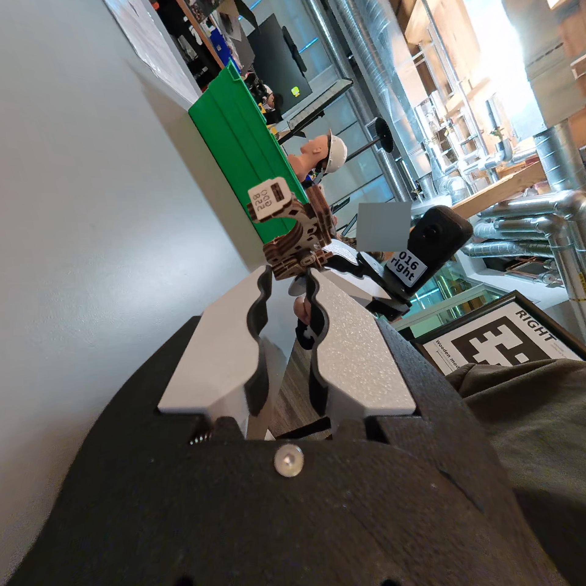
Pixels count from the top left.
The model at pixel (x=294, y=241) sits one hundred thirty-eight millimetres from the camera.
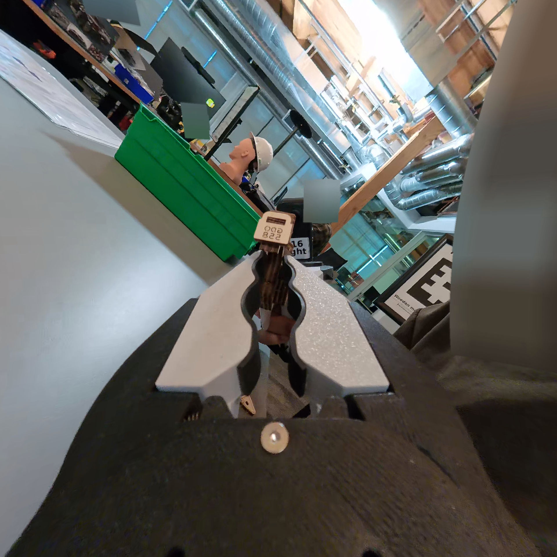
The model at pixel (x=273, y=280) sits one hundred thirty-eight millimetres from the camera.
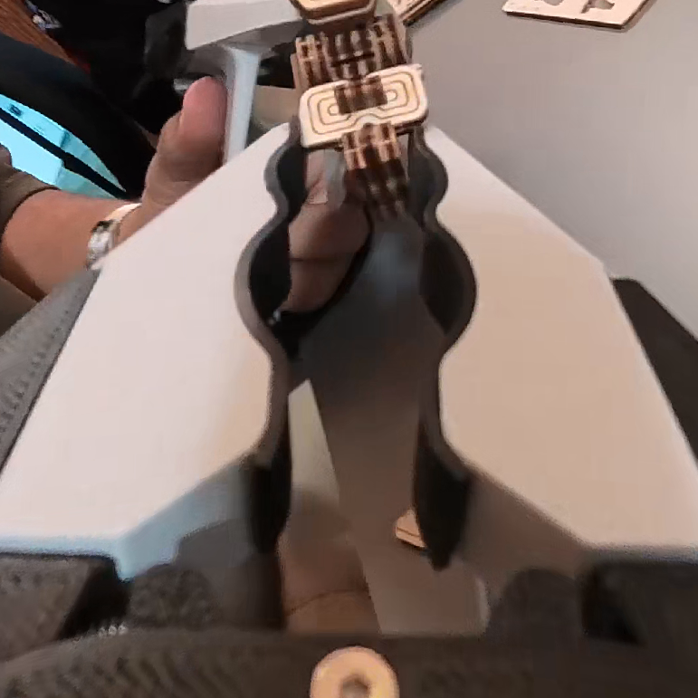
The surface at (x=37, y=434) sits seventy-six millimetres from the camera.
